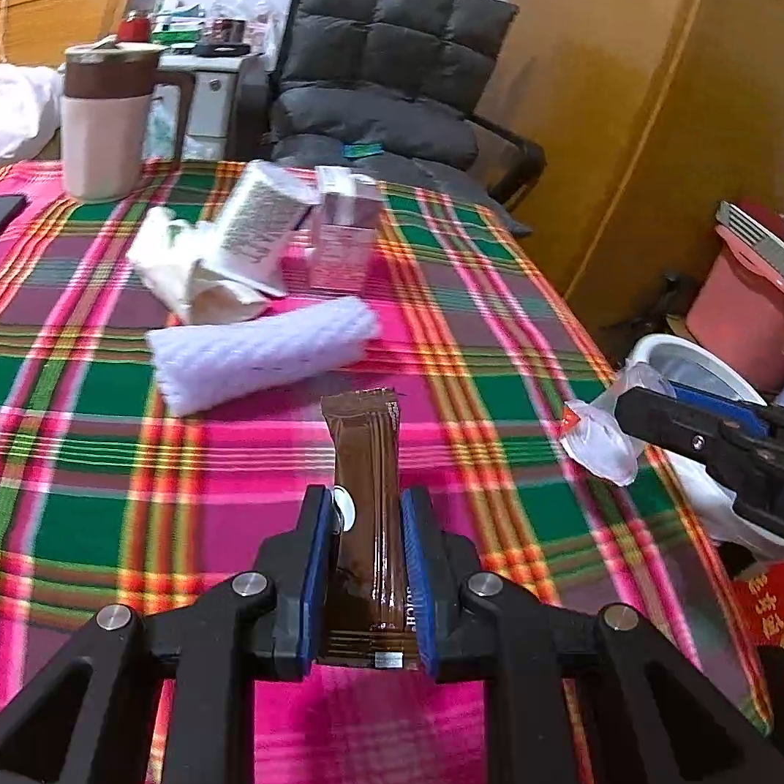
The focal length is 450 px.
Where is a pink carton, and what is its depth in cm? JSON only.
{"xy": [341, 233], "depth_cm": 25.4}
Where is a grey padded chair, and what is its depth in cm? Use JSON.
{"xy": [383, 72], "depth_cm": 72.4}
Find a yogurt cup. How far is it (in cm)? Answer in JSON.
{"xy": [261, 226], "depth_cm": 23.8}
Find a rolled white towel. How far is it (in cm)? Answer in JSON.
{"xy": [265, 352], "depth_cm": 18.9}
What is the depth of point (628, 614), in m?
0.060
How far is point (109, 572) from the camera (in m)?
0.129
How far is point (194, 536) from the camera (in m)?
0.151
